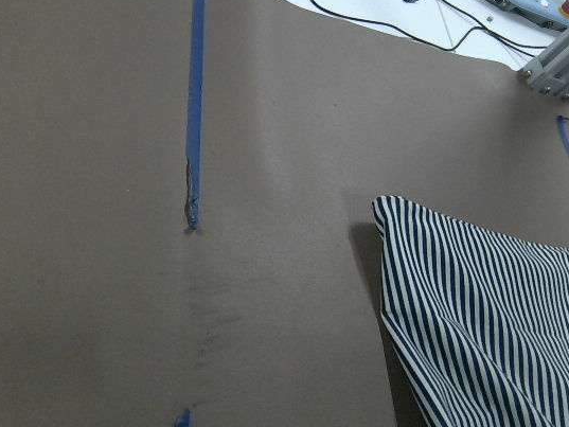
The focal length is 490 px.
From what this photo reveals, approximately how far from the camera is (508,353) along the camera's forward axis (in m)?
0.357

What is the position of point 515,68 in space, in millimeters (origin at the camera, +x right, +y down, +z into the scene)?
(359, -226, 779)

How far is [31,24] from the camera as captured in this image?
0.339 metres

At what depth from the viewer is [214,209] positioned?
0.325m

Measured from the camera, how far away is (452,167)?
1.450 feet

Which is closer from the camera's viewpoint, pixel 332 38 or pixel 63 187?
pixel 63 187

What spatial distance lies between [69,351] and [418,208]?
263 millimetres

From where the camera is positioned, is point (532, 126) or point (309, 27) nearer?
point (309, 27)

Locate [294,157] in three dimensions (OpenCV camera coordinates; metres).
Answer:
(0.007, -0.043, 0.374)

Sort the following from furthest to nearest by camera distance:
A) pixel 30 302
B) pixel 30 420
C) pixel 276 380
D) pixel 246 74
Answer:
pixel 246 74 > pixel 276 380 > pixel 30 302 > pixel 30 420

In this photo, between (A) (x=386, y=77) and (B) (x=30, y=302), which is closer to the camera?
(B) (x=30, y=302)

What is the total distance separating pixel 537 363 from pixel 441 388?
0.089 m

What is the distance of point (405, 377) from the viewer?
322 mm

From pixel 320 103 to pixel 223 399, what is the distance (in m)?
0.251

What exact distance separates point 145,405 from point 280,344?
8.5 centimetres

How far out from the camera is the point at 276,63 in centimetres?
41.7

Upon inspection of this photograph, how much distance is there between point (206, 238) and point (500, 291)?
231 millimetres

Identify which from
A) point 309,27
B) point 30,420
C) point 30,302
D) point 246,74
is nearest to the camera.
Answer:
point 30,420

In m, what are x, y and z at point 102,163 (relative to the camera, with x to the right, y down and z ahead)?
(-0.116, -0.032, 0.309)

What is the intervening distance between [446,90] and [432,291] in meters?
0.230

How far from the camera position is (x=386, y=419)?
30.2cm

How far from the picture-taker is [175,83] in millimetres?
364

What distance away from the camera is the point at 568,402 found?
13.81 inches
